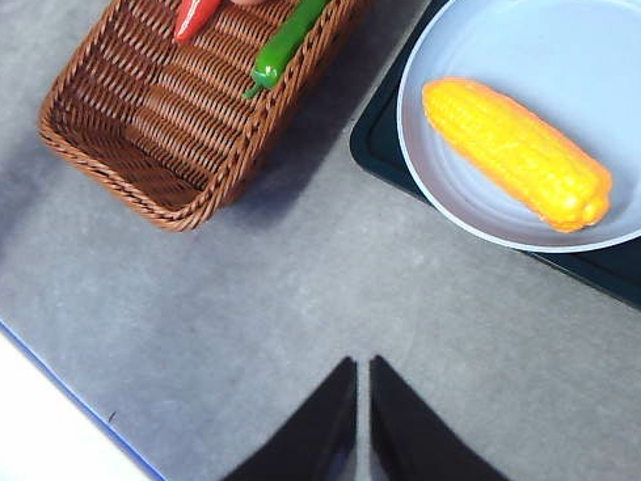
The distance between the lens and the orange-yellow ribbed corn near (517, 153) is 32 centimeters.
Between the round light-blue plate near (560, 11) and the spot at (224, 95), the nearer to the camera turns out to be the round light-blue plate near (560, 11).
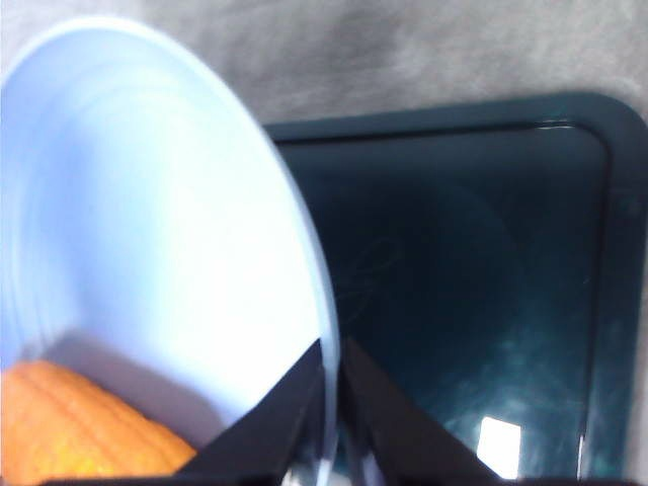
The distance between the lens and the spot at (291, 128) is 24 centimeters.
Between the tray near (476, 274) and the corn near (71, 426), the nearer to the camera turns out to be the corn.
